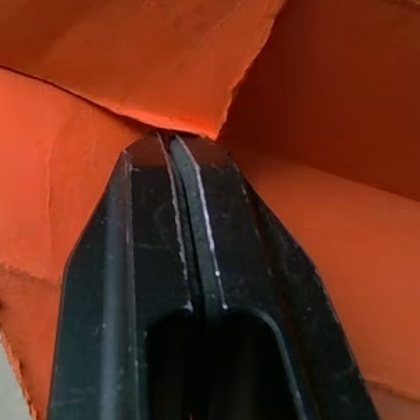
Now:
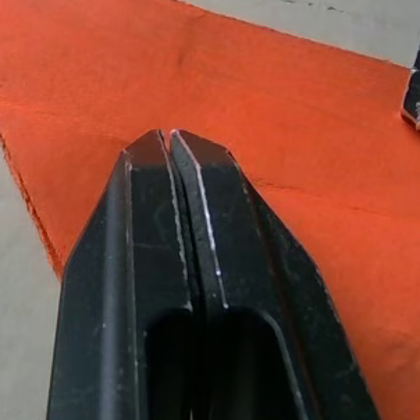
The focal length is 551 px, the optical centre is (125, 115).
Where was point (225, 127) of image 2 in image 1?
hidden
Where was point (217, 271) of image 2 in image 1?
on the gripper
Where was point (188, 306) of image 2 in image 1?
on the gripper
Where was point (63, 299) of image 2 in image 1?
on the gripper
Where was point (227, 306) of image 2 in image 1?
on the gripper
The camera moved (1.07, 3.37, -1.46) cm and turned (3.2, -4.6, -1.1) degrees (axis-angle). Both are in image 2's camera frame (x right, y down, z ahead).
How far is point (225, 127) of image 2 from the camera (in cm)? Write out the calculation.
Match in image 1: hidden, so can't triangulate
Depth by eye ≈ 10.7 cm
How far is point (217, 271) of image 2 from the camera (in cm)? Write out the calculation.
Match in image 1: it moves with the camera, so can't triangulate
Depth by eye ≈ 6.1 cm
